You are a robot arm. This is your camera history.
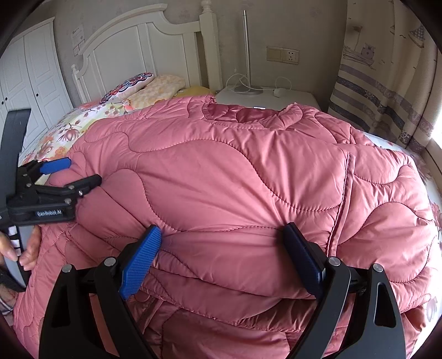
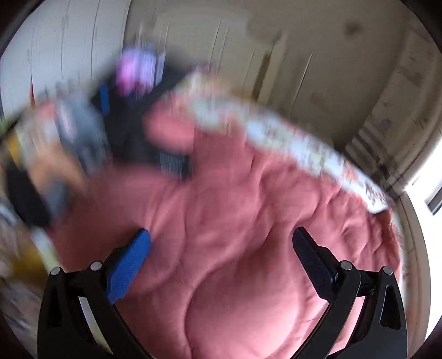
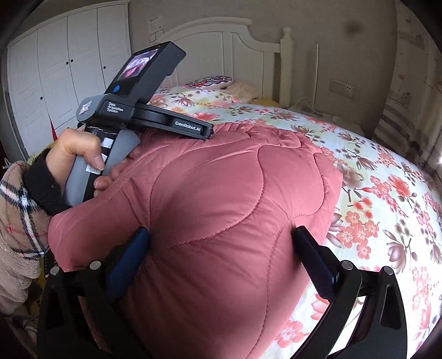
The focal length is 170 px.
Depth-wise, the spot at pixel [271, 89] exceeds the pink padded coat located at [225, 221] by 35.1 inches.
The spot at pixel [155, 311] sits 2.5 inches from the camera.
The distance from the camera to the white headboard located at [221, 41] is 36.4 inches.
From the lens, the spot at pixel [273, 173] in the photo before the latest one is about 9.9 inches away.
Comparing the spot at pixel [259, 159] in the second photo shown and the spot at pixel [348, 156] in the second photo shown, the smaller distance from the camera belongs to the spot at pixel [259, 159] in the second photo shown.
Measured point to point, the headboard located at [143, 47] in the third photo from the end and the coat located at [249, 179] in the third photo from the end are 46.1 inches apart.
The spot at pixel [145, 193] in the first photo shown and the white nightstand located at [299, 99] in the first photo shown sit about 31.0 inches from each other.
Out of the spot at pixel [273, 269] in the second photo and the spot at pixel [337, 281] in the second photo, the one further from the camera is the spot at pixel [273, 269] in the second photo.
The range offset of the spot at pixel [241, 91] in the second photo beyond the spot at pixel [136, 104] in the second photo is 38.0 inches.
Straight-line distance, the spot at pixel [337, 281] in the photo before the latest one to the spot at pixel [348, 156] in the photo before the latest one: 35.7 inches.
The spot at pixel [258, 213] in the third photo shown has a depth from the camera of 3.9 inches.
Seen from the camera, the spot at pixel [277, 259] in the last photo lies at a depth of 3.6 inches.
